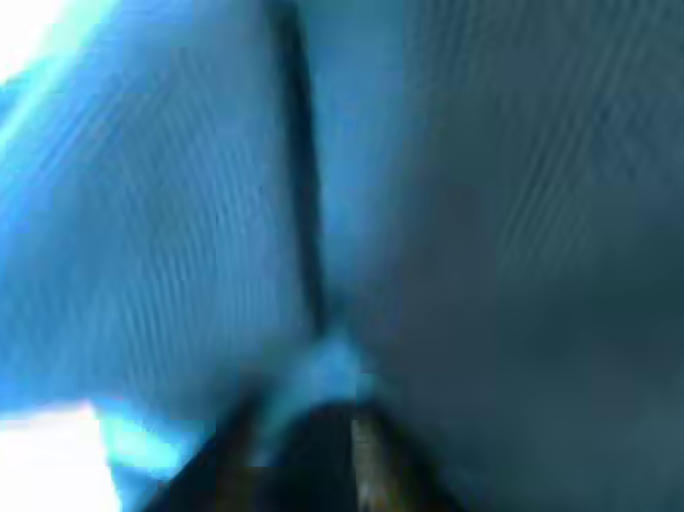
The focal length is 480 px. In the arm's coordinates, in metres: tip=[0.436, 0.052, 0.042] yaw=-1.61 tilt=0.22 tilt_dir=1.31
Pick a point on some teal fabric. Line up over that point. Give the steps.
Teal fabric: at (449, 183)
Spot straight below the gripper: (311, 412)
Offset right in the image: about 0.024 m
Offset up in the image: about 0.045 m
Image right, in the arm's axes = (cos(yaw), sin(yaw)) = (cos(-1.61), sin(-1.61)) = (-0.039, -0.999)
Image up, in the arm's axes = (-sin(yaw), cos(yaw)) = (0.999, -0.039)
Move = offset right * image right + offset up * image up = 0.024 * (-0.039, -0.999) + 0.045 * (0.999, -0.039) = (0.044, -0.026) m
New position = tip + move = (0.436, 0.052) + (0.044, -0.026) = (0.480, 0.026) m
Distance to move = sqrt(0.044^2 + (-0.026)^2) = 0.051 m
Lined up already (within 0.02 m)? 0.051 >= 0.02, so no
